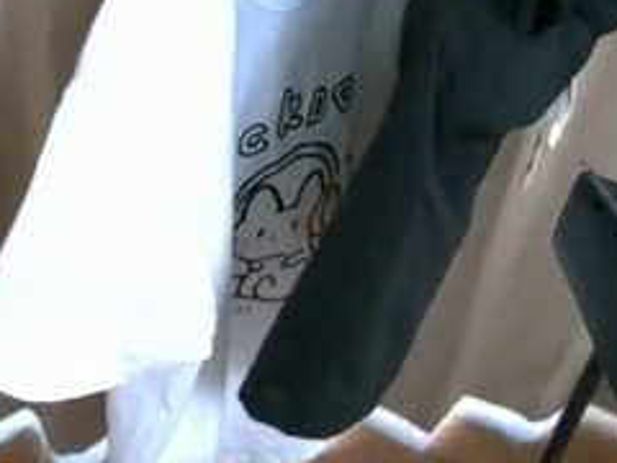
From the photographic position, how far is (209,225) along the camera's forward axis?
23.18 inches

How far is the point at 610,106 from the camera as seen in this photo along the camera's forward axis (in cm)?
112.1

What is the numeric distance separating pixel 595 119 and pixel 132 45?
2.610 feet

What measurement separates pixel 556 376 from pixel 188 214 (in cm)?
105.7

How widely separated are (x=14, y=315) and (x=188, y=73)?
7.89 inches

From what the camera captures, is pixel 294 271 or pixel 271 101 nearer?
pixel 271 101

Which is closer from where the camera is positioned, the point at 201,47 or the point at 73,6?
the point at 201,47

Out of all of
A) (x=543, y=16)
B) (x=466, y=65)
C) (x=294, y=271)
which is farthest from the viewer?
(x=294, y=271)

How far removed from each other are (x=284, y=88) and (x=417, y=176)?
0.193 metres

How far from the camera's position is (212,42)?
54.9 cm

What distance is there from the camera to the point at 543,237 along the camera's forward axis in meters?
1.258

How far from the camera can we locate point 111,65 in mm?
483

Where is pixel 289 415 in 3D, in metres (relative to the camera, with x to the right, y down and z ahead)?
(-0.016, 0.132, 0.606)

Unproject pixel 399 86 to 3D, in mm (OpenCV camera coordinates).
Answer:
(54, -92, 537)

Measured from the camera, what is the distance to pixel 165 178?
1.798ft

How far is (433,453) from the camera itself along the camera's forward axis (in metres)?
1.497

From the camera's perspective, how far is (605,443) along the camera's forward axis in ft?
5.154

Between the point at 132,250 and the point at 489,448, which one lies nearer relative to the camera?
the point at 132,250

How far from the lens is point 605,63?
107.5 cm

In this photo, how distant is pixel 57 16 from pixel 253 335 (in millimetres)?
412

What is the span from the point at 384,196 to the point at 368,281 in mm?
59

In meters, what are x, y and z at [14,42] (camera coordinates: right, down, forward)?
(-0.337, -0.217, 0.919)

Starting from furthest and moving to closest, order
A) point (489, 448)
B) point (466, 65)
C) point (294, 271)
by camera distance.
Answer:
point (489, 448) > point (294, 271) > point (466, 65)
